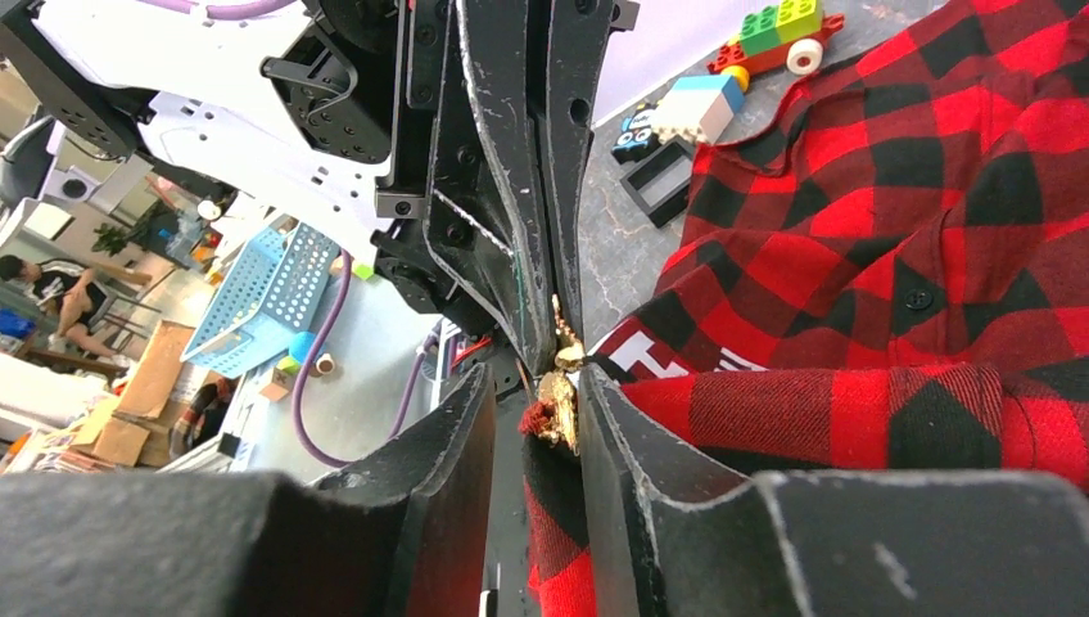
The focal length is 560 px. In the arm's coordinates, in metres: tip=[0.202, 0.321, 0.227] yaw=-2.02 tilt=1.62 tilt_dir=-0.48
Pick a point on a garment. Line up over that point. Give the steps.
Garment: pixel (855, 337)
Going straight down, the gripper lands at: (561, 394)
Gap right in the picture ≈ 0.080 m
Gap up in the picture ≈ 0.111 m
Picture right, in the arm's axes = (cos(yaw), sin(yaw)) = (cos(-2.02), sin(-2.02)) = (-0.434, -0.901)
Picture up, in the arm's axes = (-sin(yaw), cos(yaw)) = (0.901, -0.434)
Move = gap right × picture right + gap up × picture up = 0.080 × (-0.434, -0.901) + 0.111 × (0.901, -0.434) = (0.065, -0.120) m
Goal = tip + move = (0.202, 0.321) + (0.065, -0.120) = (0.267, 0.201) m
Length of the move = √(0.065² + (-0.120)²) = 0.136 m
Already lined up (within 0.02 m)? 0.136 ≥ 0.02, so no
